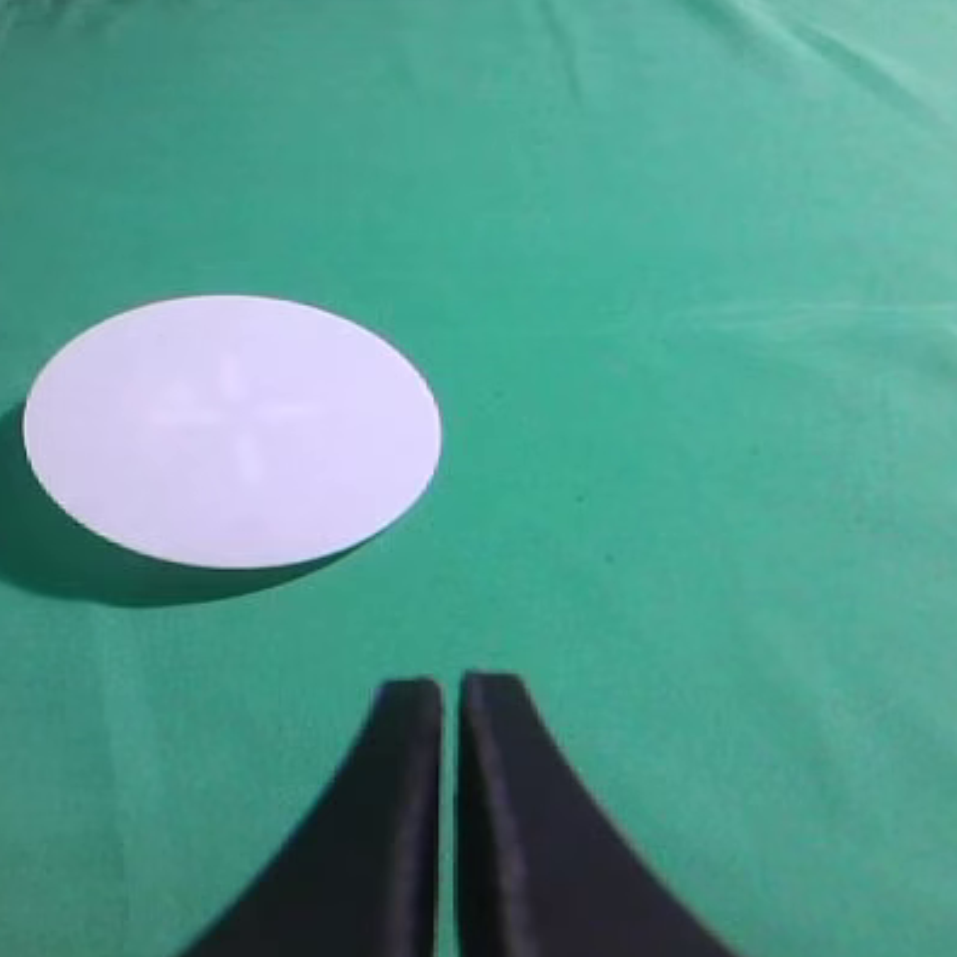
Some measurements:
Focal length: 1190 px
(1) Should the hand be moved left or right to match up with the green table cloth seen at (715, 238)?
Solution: right
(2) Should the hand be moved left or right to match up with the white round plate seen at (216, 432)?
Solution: left
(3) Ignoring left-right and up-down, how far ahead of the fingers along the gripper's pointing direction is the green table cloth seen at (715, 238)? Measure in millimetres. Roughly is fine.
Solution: approx. 335 mm
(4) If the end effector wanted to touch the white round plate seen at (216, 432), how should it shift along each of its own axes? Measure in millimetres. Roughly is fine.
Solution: left by 67 mm, down by 45 mm, forward by 222 mm
